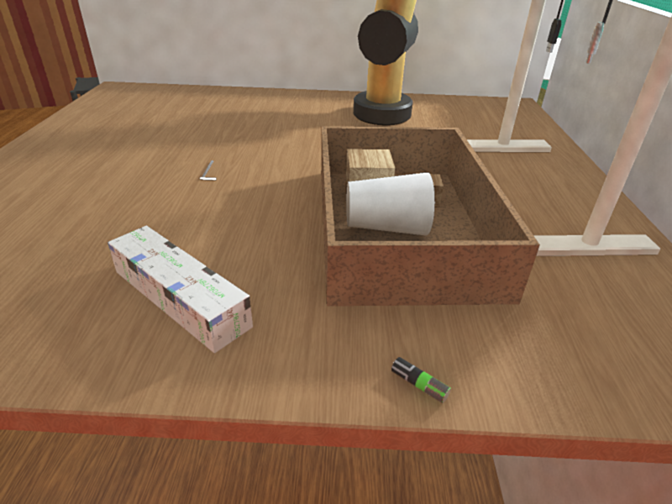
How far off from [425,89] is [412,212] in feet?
2.04

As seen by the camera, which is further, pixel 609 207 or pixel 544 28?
pixel 544 28

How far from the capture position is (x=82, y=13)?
990mm

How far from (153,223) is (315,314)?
26.4 cm

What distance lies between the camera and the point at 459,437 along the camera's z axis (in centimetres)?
36.5

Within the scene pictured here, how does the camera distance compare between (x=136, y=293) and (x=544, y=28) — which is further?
(x=544, y=28)

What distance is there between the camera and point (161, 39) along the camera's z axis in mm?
1014

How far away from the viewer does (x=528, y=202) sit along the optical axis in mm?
662

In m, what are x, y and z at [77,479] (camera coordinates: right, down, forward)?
(-0.678, 0.597, 1.229)

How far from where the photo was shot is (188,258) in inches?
18.32

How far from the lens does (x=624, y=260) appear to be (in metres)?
0.55

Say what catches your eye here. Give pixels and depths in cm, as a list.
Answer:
- box [182,287]: 42.9 cm
- plug [595,41]: 54.0 cm
- cup [392,204]: 53.2 cm
- battery [421,380]: 38.5 cm

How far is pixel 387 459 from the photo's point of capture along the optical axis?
1298 millimetres

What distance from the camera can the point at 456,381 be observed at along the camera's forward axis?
401 mm

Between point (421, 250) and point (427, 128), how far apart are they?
30.1cm

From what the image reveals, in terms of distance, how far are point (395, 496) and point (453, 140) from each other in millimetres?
957

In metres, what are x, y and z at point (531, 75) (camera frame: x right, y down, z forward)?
(0.429, -0.388, 1.027)

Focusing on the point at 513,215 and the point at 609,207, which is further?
the point at 609,207
